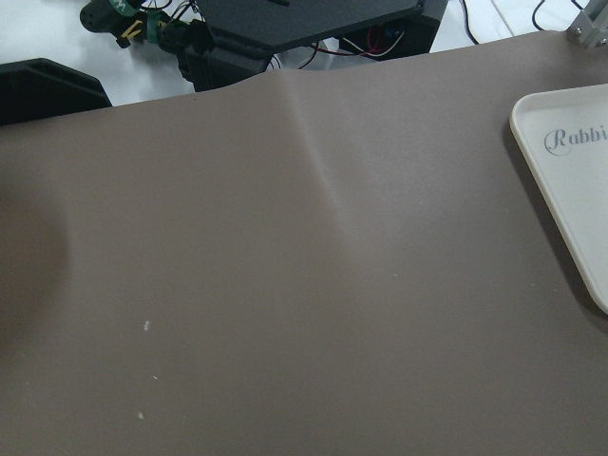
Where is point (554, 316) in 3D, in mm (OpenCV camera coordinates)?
(195, 67, 344)

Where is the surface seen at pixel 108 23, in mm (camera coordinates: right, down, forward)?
(-223, -236, 502)

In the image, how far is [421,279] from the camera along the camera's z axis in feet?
1.162

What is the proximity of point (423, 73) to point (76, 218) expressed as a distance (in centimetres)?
35.3

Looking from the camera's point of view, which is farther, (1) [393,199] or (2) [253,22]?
(2) [253,22]

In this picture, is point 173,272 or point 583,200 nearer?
point 173,272

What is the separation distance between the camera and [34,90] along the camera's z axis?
36.9 centimetres

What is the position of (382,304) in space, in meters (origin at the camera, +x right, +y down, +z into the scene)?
(0.061, 0.058, 0.345)

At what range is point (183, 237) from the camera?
364 mm

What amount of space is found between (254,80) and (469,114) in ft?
0.695

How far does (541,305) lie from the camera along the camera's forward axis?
0.348m

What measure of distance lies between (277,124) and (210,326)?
19.5 cm

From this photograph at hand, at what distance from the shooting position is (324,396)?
1.034ft

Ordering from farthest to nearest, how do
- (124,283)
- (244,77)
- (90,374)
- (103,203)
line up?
(244,77)
(103,203)
(124,283)
(90,374)

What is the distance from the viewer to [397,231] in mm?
372

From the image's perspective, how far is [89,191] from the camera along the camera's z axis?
1.245ft

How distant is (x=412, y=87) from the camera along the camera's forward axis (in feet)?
1.439

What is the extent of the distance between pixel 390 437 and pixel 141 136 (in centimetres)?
32.6

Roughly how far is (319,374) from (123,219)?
0.204 meters

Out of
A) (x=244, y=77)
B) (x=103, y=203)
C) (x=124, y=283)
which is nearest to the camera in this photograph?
(x=124, y=283)

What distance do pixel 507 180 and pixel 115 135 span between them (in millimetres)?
358

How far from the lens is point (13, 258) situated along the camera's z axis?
1.156 ft

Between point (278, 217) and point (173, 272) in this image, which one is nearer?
point (173, 272)
